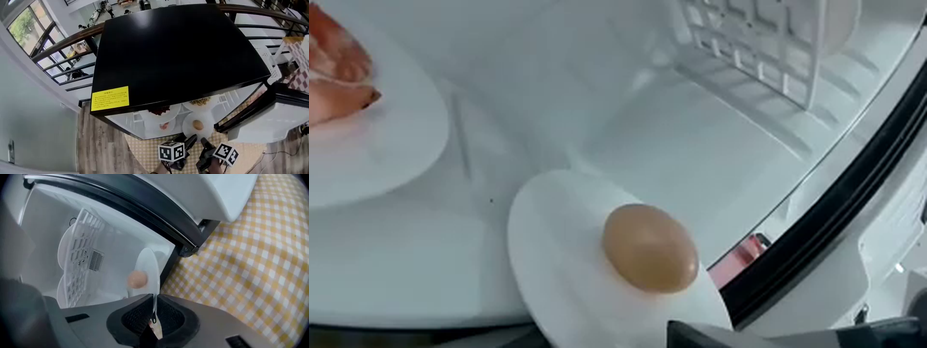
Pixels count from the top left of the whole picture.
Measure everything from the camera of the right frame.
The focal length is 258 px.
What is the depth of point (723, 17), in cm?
19.1
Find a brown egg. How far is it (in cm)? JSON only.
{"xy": [648, 246], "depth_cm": 10.2}
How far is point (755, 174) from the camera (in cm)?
20.8
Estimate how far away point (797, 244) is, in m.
0.18
